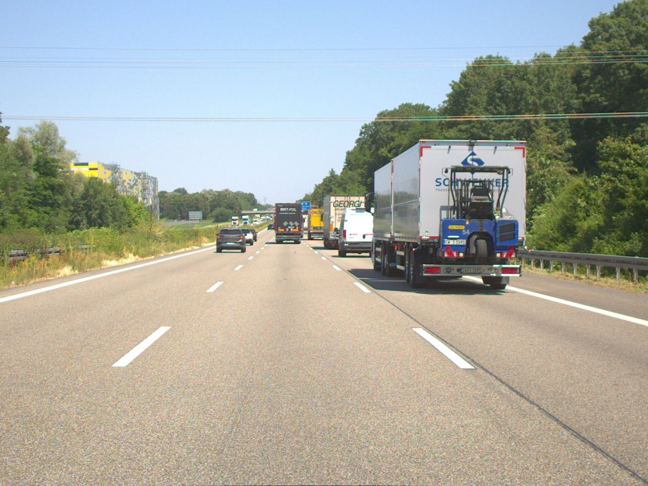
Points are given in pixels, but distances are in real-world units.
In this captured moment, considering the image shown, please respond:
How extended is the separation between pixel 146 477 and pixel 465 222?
22.6 meters

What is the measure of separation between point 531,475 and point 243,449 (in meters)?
2.04

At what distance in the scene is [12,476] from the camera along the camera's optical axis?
836 centimetres

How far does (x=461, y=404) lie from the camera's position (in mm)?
11967

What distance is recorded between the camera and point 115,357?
1583 centimetres

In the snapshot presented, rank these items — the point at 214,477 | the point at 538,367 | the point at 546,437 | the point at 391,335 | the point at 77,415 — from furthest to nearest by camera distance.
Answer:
the point at 391,335, the point at 538,367, the point at 77,415, the point at 546,437, the point at 214,477

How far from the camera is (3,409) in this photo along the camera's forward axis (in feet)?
37.3

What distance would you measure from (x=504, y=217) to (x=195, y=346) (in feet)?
47.9

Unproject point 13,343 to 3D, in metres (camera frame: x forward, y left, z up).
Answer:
(17.53, 3.93, -1.27)

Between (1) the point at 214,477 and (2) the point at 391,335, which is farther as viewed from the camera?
(2) the point at 391,335

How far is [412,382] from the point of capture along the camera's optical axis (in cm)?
1364

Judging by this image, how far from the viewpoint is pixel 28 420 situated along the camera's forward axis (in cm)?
1080

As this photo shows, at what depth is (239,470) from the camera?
8724 millimetres

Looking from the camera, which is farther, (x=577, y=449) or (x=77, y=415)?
(x=77, y=415)

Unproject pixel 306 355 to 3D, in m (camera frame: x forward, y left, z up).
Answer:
(16.29, 0.21, -1.31)

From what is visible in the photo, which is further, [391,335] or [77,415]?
[391,335]

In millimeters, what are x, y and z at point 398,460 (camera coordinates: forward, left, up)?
(9124, -489, -1417)

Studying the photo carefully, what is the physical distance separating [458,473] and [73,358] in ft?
26.3

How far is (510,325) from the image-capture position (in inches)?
854

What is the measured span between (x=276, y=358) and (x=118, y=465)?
7226 millimetres

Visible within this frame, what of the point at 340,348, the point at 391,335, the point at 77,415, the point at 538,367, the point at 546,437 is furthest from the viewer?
the point at 391,335

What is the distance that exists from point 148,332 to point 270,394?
24.7 feet

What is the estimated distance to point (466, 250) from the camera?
30.5 meters
